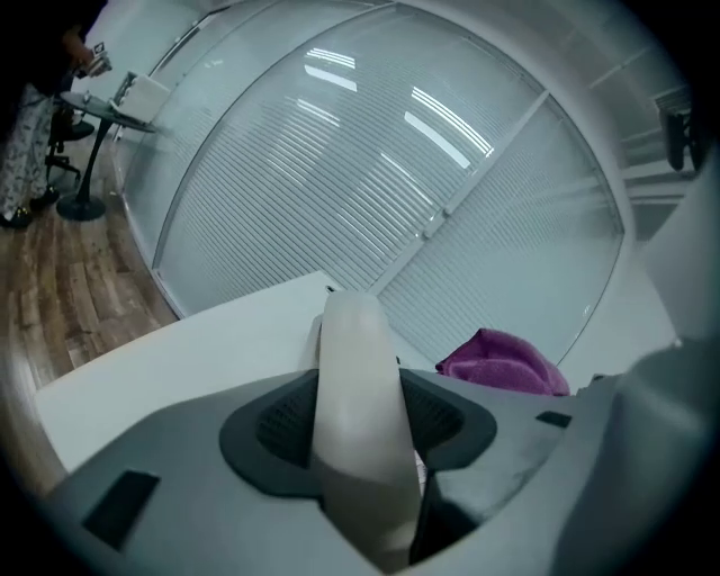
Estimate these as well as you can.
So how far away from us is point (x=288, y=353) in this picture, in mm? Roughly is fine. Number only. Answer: 193
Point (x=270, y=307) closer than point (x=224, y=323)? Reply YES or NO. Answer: NO
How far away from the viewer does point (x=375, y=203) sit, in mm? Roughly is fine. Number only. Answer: 535
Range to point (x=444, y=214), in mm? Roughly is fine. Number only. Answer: 507
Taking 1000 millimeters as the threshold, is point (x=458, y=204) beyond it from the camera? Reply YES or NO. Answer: NO
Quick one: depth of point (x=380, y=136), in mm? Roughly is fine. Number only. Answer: 486
